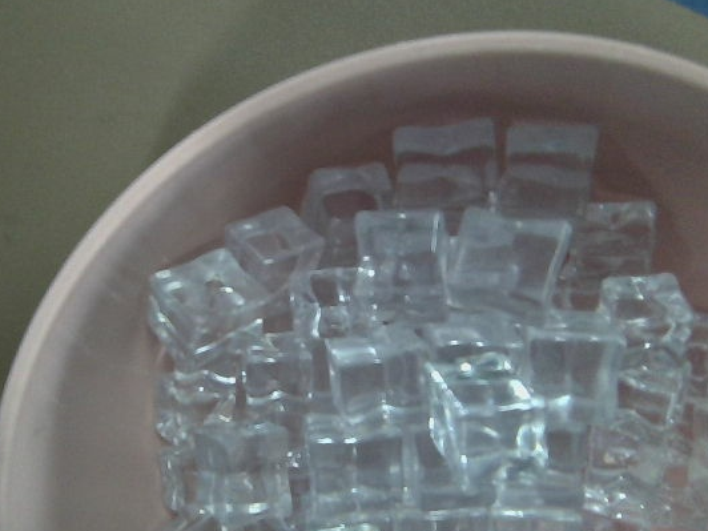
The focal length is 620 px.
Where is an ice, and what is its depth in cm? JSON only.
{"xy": [506, 266], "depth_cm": 14.8}
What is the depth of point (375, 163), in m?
0.159
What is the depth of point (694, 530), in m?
0.174
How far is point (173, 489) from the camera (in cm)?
18.1
